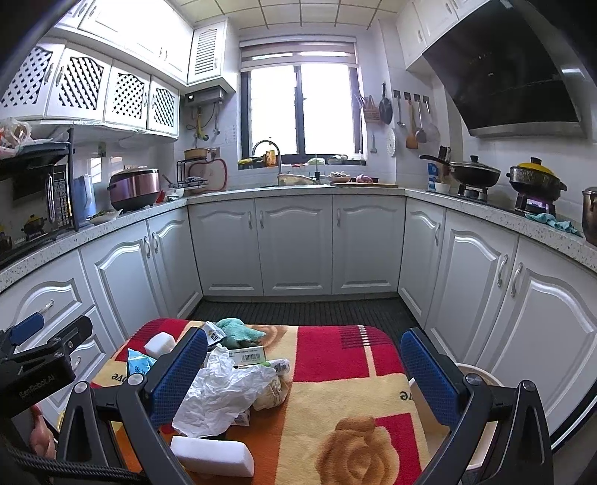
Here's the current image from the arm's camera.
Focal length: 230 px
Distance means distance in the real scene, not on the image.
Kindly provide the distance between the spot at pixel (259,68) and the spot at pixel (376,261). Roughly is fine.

Roughly 203 centimeters in a straight line.

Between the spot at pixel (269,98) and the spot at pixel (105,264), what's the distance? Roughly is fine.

The distance is about 191 centimeters.

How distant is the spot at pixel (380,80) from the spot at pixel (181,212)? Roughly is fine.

I'd say 183 centimeters.

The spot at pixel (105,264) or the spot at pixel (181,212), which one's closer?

The spot at pixel (105,264), I think.

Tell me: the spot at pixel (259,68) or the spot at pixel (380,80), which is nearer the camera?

The spot at pixel (380,80) is closer to the camera.

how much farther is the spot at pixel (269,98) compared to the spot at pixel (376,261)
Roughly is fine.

Around 26 centimeters, I think.

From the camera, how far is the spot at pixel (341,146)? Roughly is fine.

It's about 184 centimeters away.

